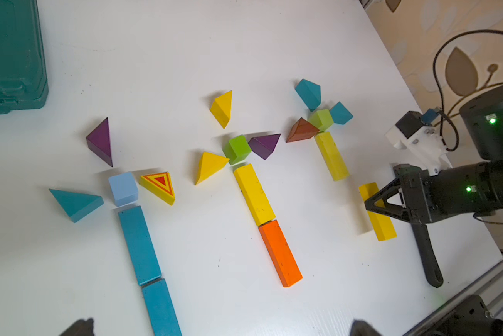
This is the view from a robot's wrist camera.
<question>Robot, how far are your fingertips from the green cube at (237,149)? (in centimeters) A rough figure will do. Digits only.</question>
<answer>32</answer>
<question>Forward distance along the gripper's pointing direction, fingertips to the pale blue cube at (123,189)? (in centimeters) A rough figure will do. Digits only.</question>
<answer>23</answer>
<question>Which way is the pale blue cube at (123,189) from the gripper, left or right?</question>
<answer>left</answer>
